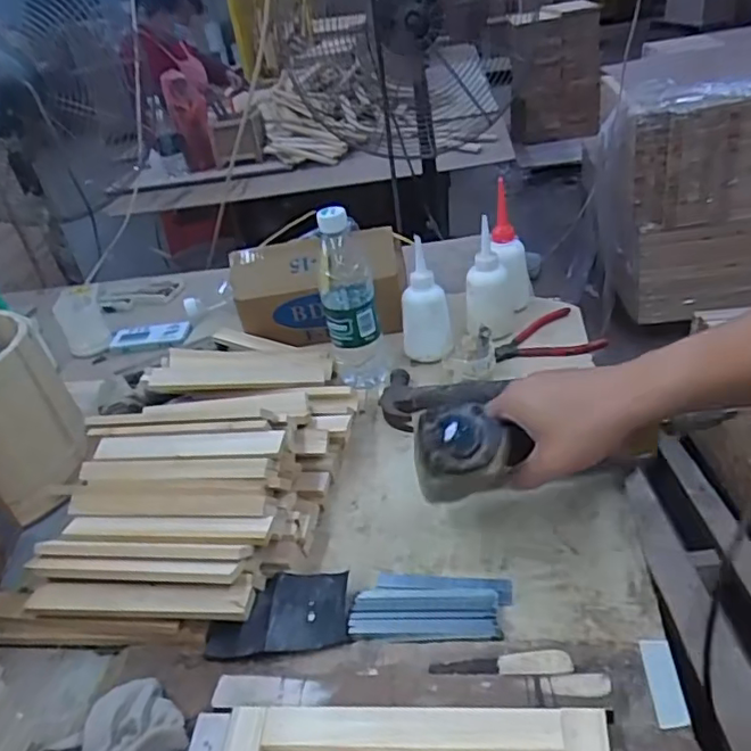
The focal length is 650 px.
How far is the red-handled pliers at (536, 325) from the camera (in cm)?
85.7
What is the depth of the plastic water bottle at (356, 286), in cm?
79.0
